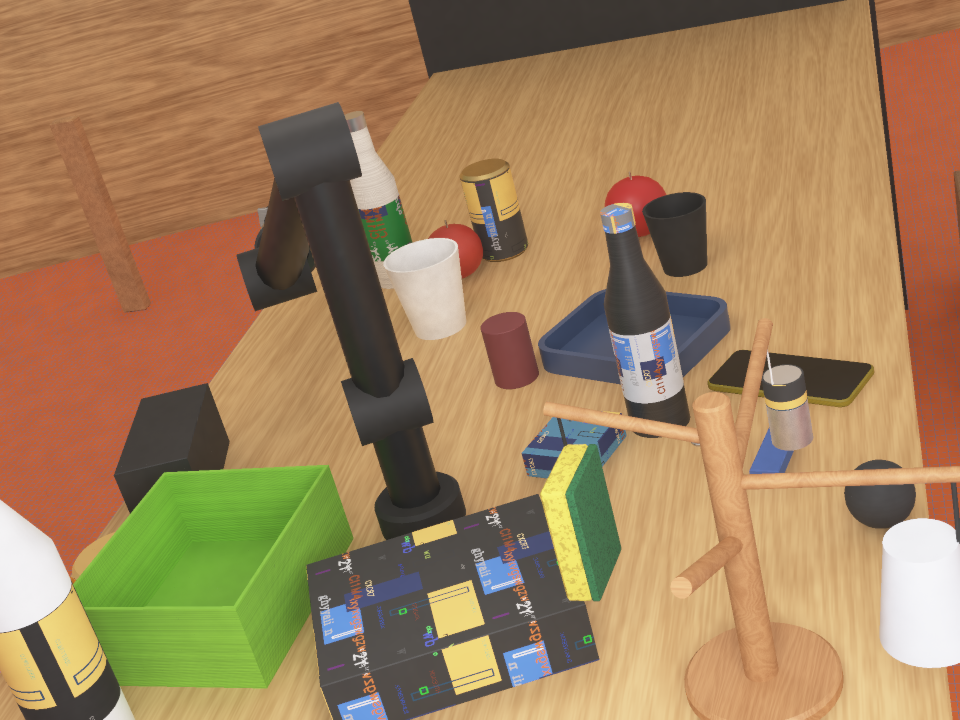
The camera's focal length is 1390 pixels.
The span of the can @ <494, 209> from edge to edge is 6cm.
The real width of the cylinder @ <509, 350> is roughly 5cm.
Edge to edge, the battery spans 3cm.
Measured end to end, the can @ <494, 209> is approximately 13cm.
